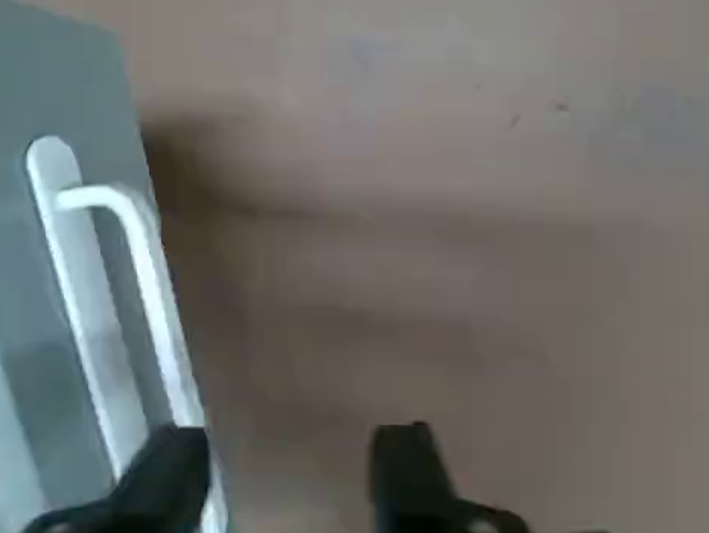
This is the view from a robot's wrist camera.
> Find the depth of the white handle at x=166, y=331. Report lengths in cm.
~22.5 centimetres.
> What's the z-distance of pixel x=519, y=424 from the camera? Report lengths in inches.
~19.5 inches.
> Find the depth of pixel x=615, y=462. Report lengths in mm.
~495 millimetres.
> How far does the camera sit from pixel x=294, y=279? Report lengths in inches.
~18.9 inches.
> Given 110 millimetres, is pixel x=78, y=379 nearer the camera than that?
No.
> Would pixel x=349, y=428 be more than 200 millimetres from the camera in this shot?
Yes.
